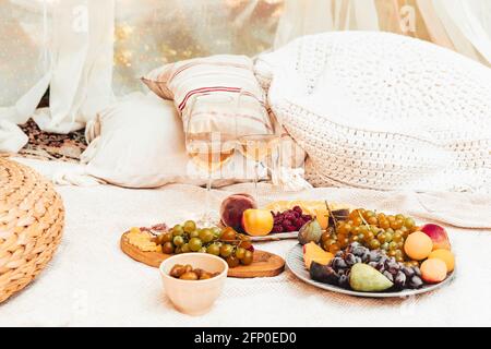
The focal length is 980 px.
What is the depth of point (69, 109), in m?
2.795
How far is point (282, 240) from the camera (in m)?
1.885
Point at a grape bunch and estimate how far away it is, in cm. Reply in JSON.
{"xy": [207, 242], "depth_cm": 171.8}
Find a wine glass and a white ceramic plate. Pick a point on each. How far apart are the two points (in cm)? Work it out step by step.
Wine glass: pixel (211, 139), depth ≈ 187.6 cm
White ceramic plate: pixel (306, 277), depth ≈ 165.7 cm
Difference across the image ≈ 29.4 cm
Depth difference = 187.6 − 165.7 = 21.9 cm
Distance = √(difference across the image² + depth difference²) = √(29.4² + 21.9²) = 36.7 cm
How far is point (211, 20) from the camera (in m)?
3.013
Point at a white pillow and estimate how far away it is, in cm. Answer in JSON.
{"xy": [146, 146], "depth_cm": 229.3}
